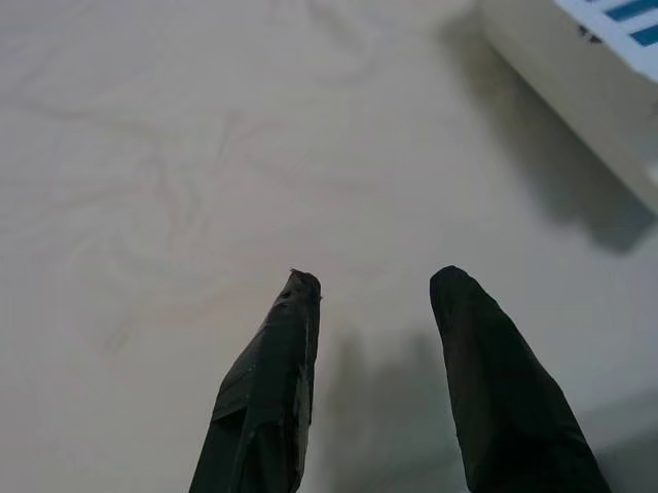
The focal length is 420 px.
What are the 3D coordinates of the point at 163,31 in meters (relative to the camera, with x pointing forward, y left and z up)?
(0.413, 0.169, 0.211)

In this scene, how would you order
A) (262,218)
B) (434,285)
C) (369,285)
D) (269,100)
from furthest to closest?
(269,100), (262,218), (369,285), (434,285)

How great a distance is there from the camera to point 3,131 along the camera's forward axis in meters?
0.407

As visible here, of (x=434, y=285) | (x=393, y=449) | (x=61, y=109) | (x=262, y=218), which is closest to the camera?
(x=434, y=285)

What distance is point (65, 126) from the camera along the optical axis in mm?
384

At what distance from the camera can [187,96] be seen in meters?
0.355

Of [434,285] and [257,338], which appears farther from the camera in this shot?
[434,285]

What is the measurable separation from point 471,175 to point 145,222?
0.225 m

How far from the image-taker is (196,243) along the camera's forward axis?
281mm

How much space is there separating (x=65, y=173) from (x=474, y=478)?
15.35 inches

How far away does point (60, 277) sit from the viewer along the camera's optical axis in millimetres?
300

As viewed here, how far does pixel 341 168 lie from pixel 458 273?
0.186 m

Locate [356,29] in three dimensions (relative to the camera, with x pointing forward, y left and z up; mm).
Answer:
(333, -17, 172)

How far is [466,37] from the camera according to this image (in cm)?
29.5

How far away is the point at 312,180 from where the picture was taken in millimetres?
278

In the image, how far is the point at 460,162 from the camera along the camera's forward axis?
0.828 ft

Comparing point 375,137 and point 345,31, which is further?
point 345,31

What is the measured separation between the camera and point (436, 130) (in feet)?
0.878

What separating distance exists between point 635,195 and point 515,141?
0.223ft

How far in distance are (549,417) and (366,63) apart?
29.7 centimetres

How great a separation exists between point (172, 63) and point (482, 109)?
0.926 ft

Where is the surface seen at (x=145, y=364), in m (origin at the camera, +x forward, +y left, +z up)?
(0.251, 0.113, -0.072)

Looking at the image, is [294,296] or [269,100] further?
[269,100]
